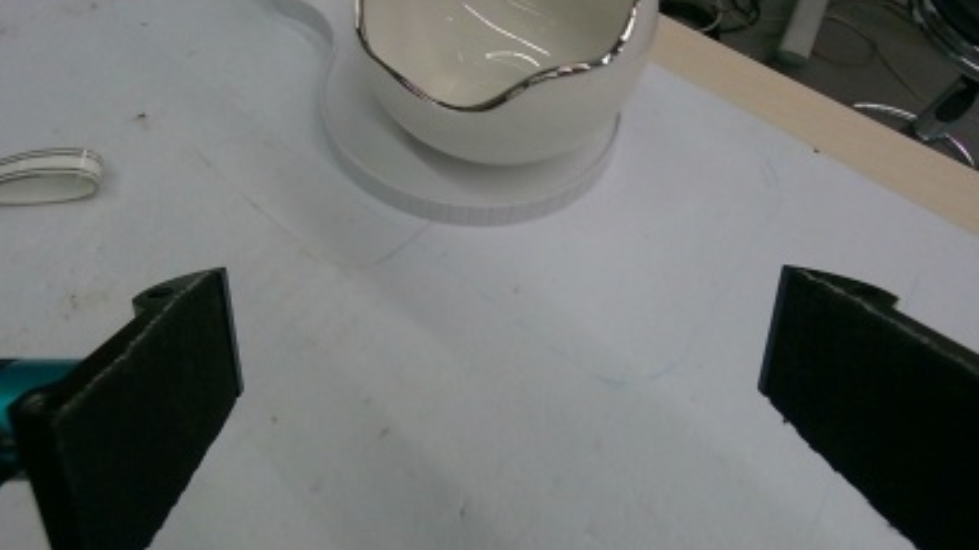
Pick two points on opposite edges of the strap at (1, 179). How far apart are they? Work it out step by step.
True size ≈ 2.2 cm
Opposite edges: (0, 160), (4, 205)
Apparent size = √((4 − 0)² + (205 − 160)²) = 45 px
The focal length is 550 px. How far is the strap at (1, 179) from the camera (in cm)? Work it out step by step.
Depth = focal length × true size ÷ apparent size = 550 × 2.2 ÷ 45 = 26.9 cm
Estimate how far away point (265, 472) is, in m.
0.21
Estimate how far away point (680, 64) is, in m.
0.38
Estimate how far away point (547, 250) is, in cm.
27.0
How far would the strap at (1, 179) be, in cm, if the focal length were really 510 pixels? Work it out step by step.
Depth = focal length × true size ÷ apparent size = 510 × 2.2 ÷ 45 = 24.9 cm
